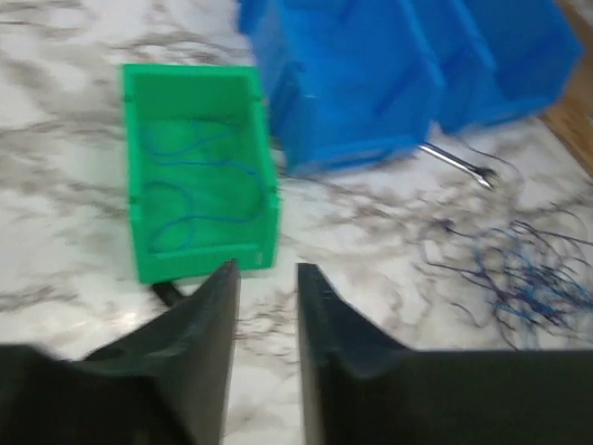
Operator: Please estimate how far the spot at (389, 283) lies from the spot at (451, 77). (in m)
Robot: Best guess: 0.245 m.
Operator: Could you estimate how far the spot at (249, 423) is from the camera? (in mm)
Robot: Roughly 383 mm.
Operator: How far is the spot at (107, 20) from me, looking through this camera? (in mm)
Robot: The camera is 461 mm from the spot at (107, 20).
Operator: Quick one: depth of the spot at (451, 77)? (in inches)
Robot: Approximately 19.6 in.
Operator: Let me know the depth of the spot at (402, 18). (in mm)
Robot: Roughly 445 mm.
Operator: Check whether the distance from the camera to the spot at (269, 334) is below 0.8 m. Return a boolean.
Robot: True
